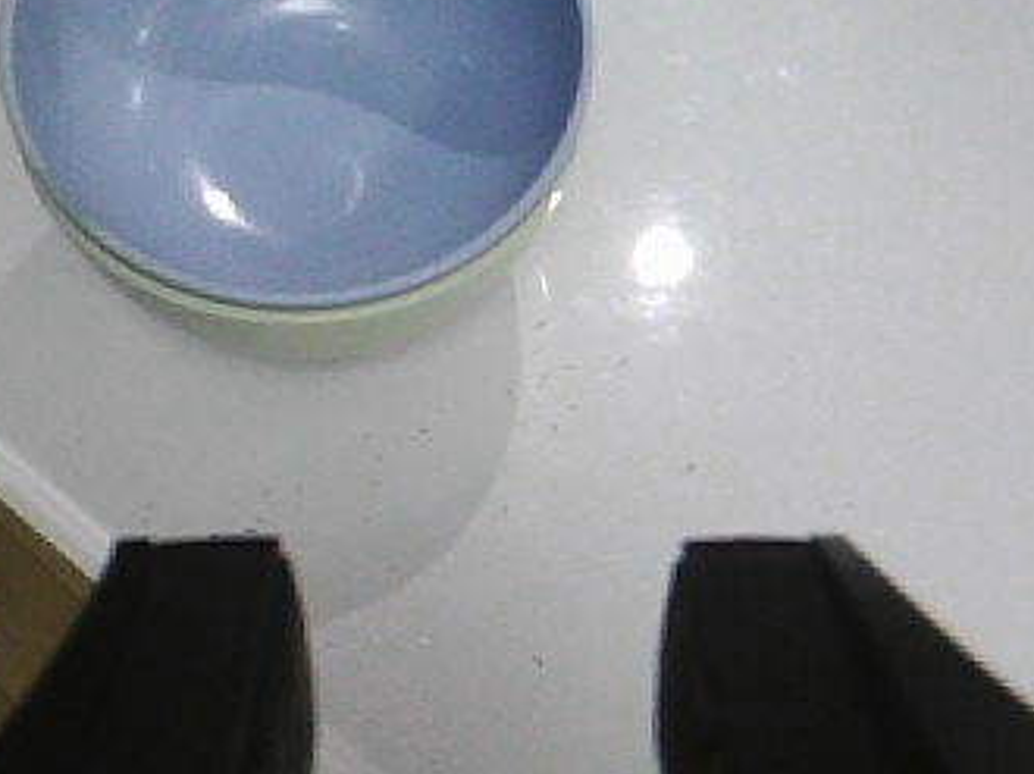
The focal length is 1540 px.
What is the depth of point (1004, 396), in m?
0.39
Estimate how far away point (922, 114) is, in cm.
43.8
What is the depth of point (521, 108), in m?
0.38
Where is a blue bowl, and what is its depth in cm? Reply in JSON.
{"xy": [292, 39], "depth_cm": 41.1}
